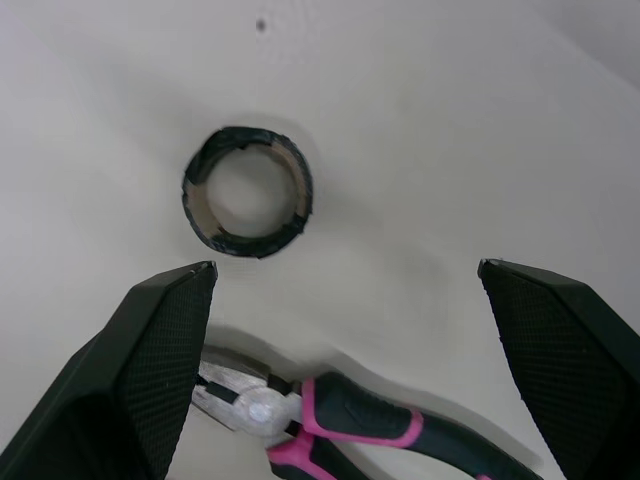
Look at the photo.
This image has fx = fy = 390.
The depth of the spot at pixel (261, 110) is 136 millimetres.
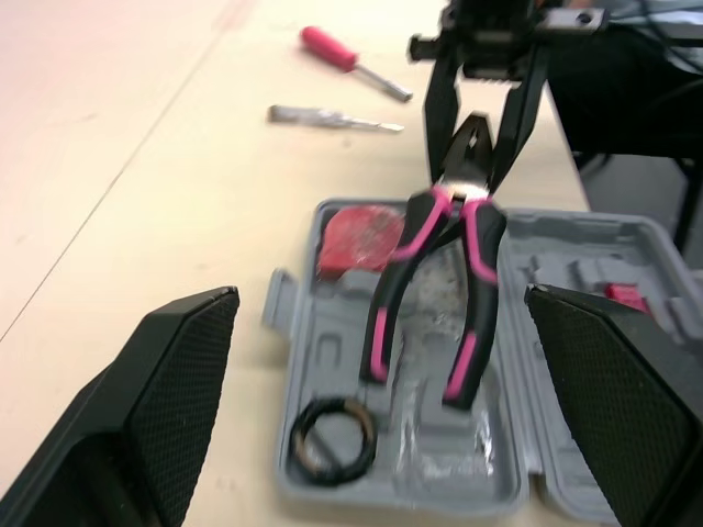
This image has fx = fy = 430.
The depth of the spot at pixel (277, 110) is 419 millimetres.
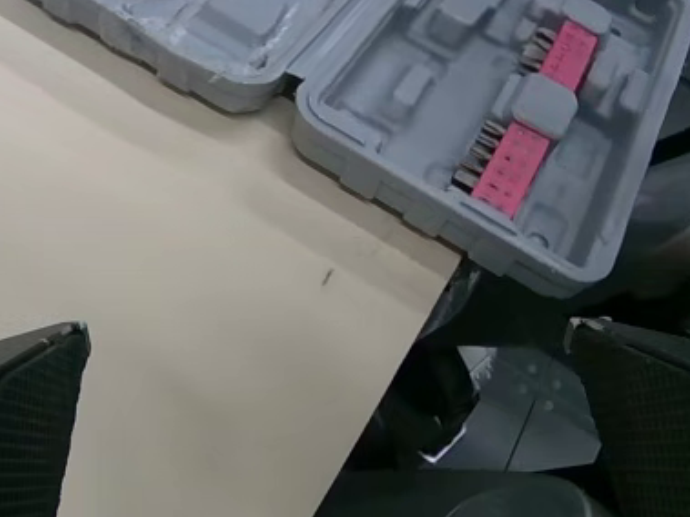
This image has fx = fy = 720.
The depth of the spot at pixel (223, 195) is 236 millimetres.
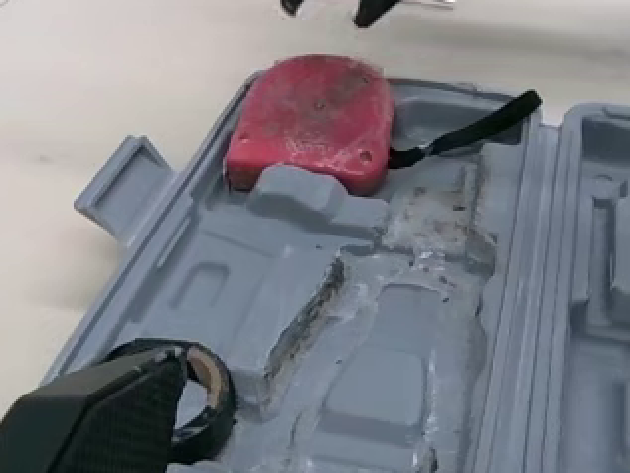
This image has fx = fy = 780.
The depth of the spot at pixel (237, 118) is 315 millimetres.
